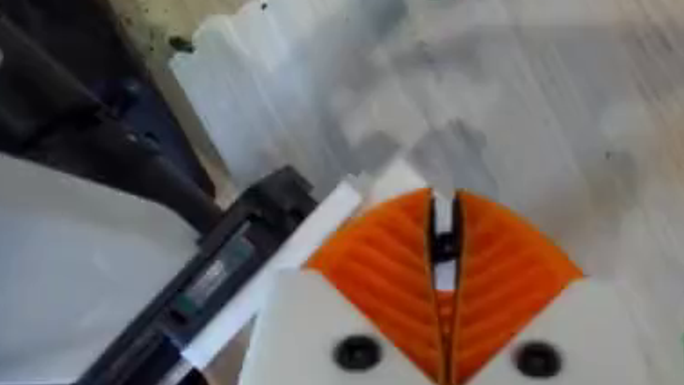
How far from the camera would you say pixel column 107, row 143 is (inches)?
8.4 in

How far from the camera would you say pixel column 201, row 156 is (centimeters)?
40.5 cm

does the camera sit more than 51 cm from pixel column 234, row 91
no

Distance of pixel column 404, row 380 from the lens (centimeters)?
11.2 cm

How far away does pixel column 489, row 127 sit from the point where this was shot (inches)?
14.2 in

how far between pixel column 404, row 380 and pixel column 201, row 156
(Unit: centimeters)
31.2 cm

